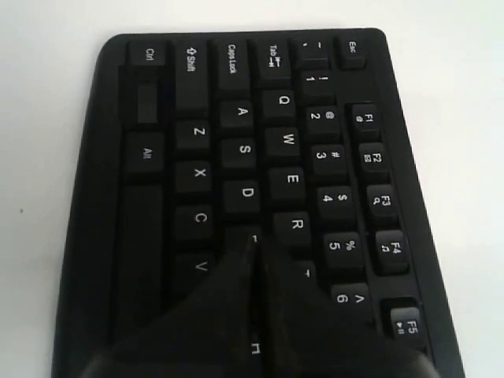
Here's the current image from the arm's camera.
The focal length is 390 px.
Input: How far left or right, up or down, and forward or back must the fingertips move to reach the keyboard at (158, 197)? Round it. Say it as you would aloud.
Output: left four centimetres, up one centimetre, forward four centimetres
